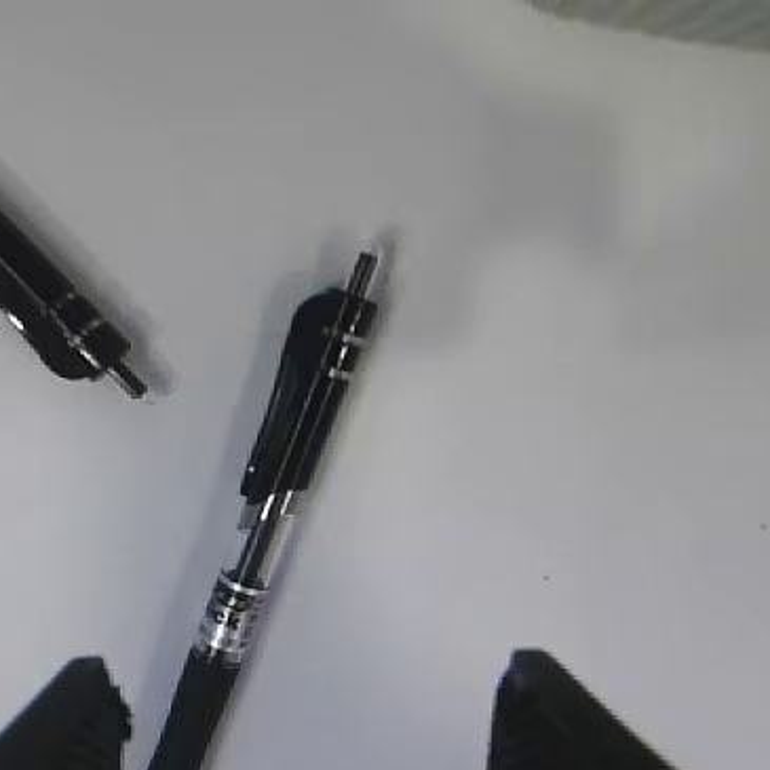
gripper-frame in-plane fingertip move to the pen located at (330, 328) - 0.9 centimeters right; 1.1 centimeters up
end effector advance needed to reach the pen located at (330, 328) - 10.5 centimeters
